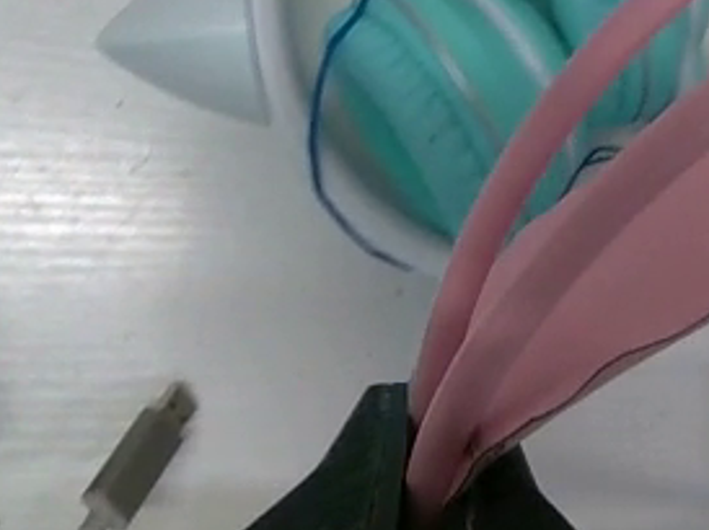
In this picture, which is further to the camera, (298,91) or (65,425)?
(65,425)

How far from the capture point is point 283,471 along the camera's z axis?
1.131 ft

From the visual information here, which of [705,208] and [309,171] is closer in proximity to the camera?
[705,208]

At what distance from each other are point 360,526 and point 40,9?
10.69 inches

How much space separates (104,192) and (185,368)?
61mm

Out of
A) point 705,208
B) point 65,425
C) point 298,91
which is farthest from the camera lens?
point 65,425

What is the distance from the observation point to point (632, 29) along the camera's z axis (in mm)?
108

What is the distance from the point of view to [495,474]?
0.349 feet

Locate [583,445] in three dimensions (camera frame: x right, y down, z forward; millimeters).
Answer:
(83, 65, 358)

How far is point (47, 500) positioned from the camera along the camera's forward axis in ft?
1.102

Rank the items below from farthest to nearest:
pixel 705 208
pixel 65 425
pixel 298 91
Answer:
1. pixel 65 425
2. pixel 298 91
3. pixel 705 208

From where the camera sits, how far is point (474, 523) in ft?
0.308

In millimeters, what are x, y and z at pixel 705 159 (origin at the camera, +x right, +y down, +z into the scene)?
(34, -10, 97)

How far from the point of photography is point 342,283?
13.52 inches

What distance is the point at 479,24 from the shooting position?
0.888 ft

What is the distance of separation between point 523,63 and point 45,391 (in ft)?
0.596

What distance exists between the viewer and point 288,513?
98 millimetres

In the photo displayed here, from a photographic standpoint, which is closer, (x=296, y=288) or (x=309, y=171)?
(x=309, y=171)

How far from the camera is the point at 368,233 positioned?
295 mm

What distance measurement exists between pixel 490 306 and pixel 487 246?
0.41 inches

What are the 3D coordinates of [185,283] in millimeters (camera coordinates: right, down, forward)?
(-53, 6, 337)

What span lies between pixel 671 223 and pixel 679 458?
11.43 inches
